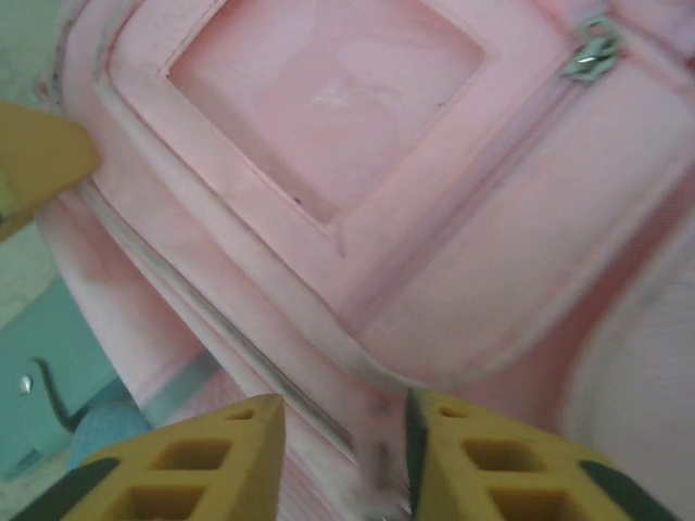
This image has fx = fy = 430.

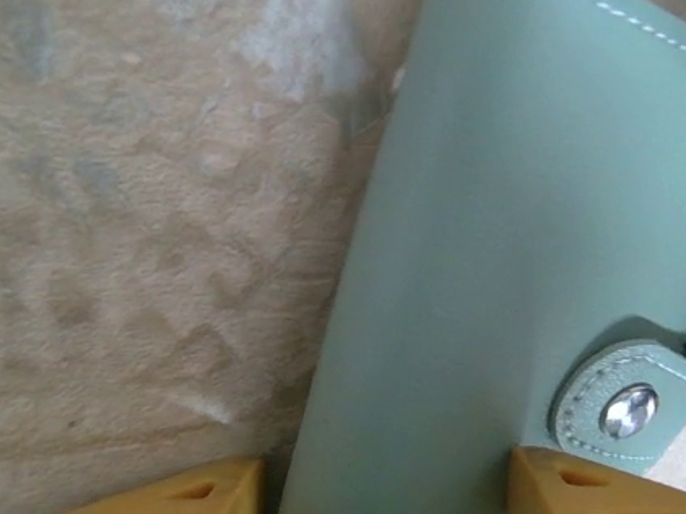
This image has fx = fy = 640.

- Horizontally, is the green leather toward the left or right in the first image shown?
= left
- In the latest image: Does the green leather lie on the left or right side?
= right
